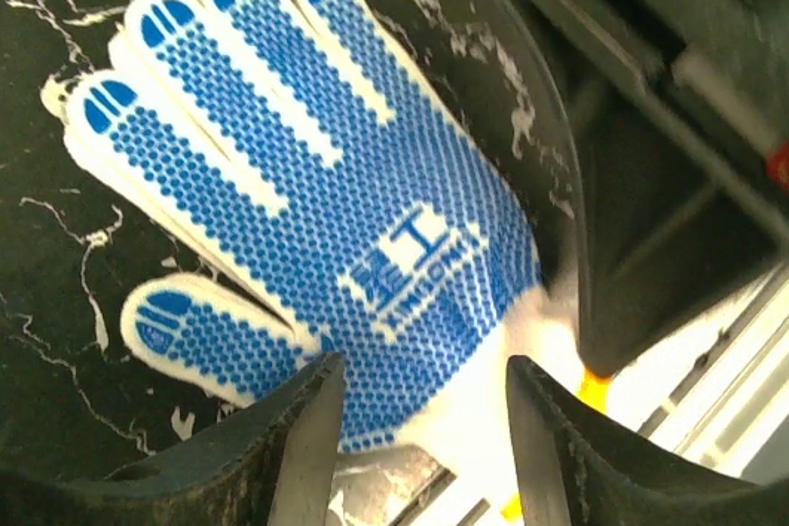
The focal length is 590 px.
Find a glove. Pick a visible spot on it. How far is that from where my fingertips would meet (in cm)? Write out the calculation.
Where the fingertips would meet: at (424, 368), depth ≈ 14.9 cm
Glove: at (265, 122), depth ≈ 20.8 cm
Ahead = object depth - fingertip depth = 20.8 - 14.9 = 5.9 cm
Right of the fingertips ≈ -5.7 cm
Down from the fingertips ≈ -8.1 cm
Straight-line distance = sqrt(ahead^2 + right^2 + down^2) = sqrt(5.9^2 + (-5.7)^2 + (-8.1)^2) = 11.5 cm
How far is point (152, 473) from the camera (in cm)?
7.3
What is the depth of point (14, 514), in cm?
3.7
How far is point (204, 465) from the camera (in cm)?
7.7
